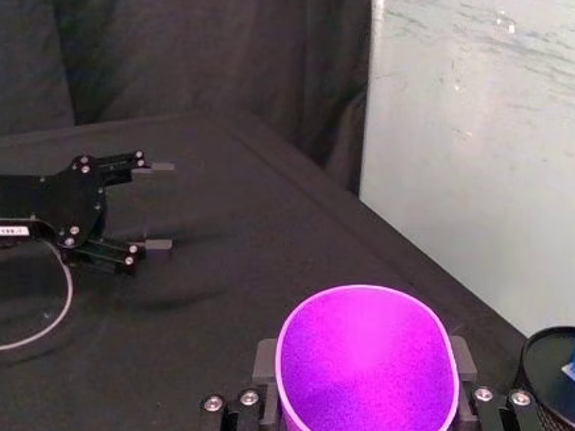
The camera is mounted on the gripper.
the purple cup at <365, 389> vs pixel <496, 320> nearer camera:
the purple cup at <365, 389>
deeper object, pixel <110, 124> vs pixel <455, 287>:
pixel <110, 124>
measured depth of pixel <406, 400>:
166 millimetres
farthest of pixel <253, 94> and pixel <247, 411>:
pixel <253, 94>
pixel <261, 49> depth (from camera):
868 millimetres
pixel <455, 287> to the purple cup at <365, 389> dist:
355 millimetres
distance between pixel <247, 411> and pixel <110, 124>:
748 millimetres
